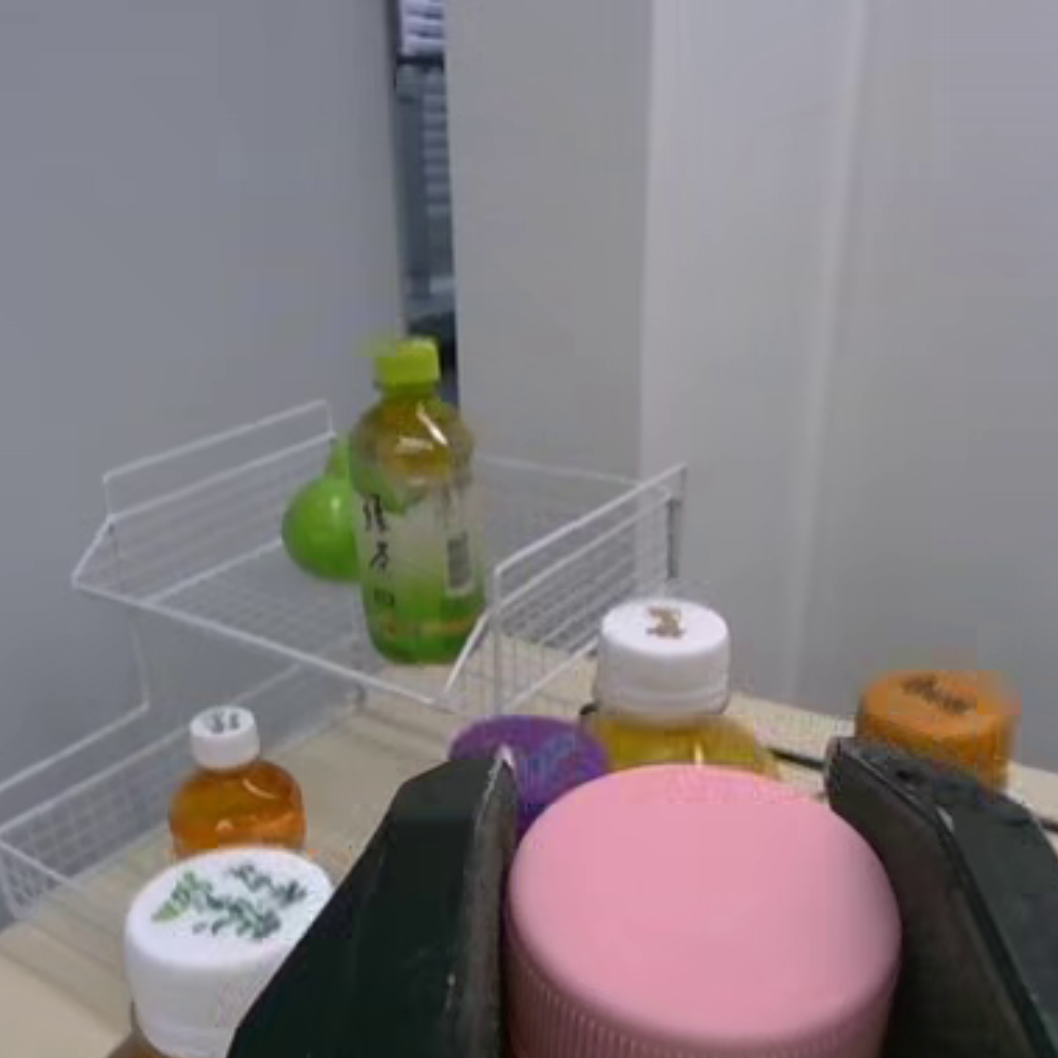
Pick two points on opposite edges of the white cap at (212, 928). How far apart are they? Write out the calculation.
Real size ≈ 3.2 cm
Edge pixels: (143, 1035), (263, 850)
Size in the image = √((263 − 143)² + (1035 − 850)²) = 221 px
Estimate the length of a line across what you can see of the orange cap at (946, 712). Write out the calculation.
Real size ≈ 3.1 cm
Edge pixels: (868, 684), (1012, 737)
Size in the image = √((1012 − 868)² + (737 − 684)²) = 153 px
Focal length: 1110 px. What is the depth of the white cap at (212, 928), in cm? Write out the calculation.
Depth = focal length × real size ÷ size in the image = 1110 × 3.2 ÷ 221 = 16.1 cm
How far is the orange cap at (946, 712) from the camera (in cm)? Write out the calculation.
Depth = focal length × real size ÷ size in the image = 1110 × 3.1 ÷ 153 = 22.5 cm
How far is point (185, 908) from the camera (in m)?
0.17
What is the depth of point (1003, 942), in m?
0.07
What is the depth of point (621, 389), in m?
0.96
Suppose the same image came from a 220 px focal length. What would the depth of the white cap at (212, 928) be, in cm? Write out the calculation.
Depth = focal length × real size ÷ size in the image = 220 × 3.2 ÷ 221 = 3.2 cm
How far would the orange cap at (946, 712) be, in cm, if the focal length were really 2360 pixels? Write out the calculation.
Depth = focal length × real size ÷ size in the image = 2360 × 3.1 ÷ 153 = 47.8 cm
